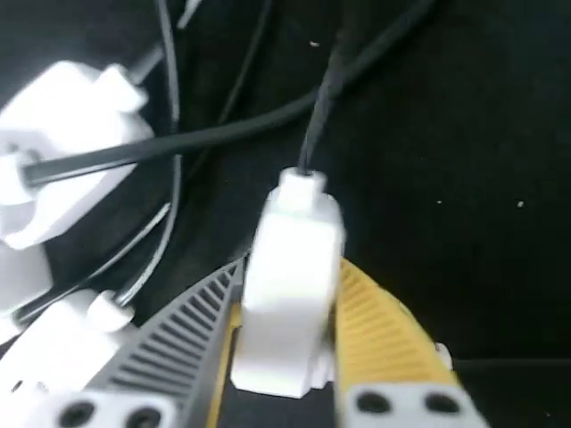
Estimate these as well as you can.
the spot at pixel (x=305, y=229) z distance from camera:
101 mm
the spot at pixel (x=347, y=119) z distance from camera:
120 mm
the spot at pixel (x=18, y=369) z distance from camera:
124 mm
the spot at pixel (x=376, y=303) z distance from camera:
101 mm
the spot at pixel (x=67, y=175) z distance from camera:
107 mm
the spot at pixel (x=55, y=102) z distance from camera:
108 mm
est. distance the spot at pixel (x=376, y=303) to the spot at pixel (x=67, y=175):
87 mm
